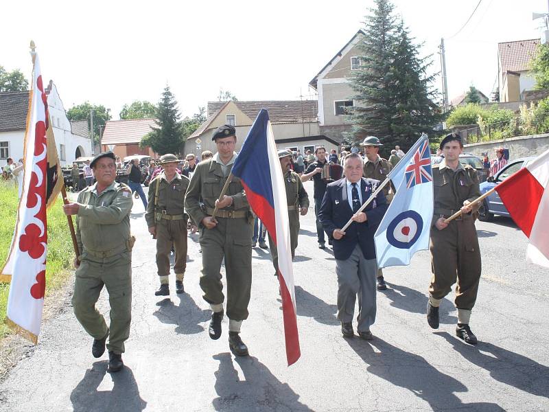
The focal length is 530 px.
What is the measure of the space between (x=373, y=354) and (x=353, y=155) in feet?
6.81

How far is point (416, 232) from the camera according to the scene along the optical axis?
5.54 metres

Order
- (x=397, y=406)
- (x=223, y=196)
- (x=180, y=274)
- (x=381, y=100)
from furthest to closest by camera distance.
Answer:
1. (x=381, y=100)
2. (x=180, y=274)
3. (x=223, y=196)
4. (x=397, y=406)

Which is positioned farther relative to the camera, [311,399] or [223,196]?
[223,196]

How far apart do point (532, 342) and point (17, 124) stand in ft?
167

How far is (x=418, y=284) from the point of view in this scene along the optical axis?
26.0ft

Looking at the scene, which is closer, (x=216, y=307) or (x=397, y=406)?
(x=397, y=406)

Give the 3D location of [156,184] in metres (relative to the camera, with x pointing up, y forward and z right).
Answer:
(0.34, 8.27, -1.83)

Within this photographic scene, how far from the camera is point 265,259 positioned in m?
10.3

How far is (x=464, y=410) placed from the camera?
3.96m

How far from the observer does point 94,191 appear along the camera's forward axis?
5223 mm

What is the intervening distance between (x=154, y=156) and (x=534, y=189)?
7101cm

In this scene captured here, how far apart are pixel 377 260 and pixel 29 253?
10.9 feet

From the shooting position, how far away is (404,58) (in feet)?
109

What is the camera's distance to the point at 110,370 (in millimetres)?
4992

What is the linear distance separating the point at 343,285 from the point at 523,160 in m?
10.2

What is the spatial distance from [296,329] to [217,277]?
1.48m

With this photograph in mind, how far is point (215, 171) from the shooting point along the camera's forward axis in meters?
5.55

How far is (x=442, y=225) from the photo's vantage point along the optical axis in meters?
5.45

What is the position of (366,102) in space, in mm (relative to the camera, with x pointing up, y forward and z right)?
(6797, 35094, 6075)

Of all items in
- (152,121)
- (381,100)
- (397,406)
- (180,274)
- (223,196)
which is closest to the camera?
(397,406)

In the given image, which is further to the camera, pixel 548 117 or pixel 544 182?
pixel 548 117

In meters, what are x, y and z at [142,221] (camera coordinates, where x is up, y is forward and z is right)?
(-0.49, 16.95, -4.20)
